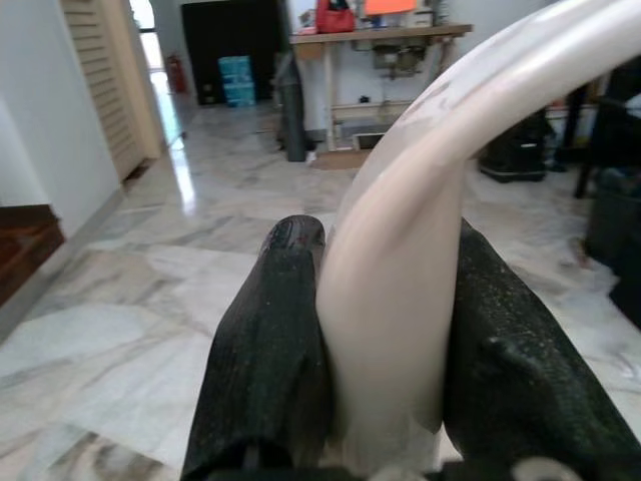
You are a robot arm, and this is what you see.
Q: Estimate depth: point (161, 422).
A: about 922 mm
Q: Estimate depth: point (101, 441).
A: about 895 mm
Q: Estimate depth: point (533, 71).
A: about 68 mm
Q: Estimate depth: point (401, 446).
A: about 68 mm
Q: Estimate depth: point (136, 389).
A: about 1002 mm
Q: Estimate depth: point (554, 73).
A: about 69 mm
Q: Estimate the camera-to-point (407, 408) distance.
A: about 64 mm
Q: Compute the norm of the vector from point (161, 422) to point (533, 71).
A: about 1041 mm
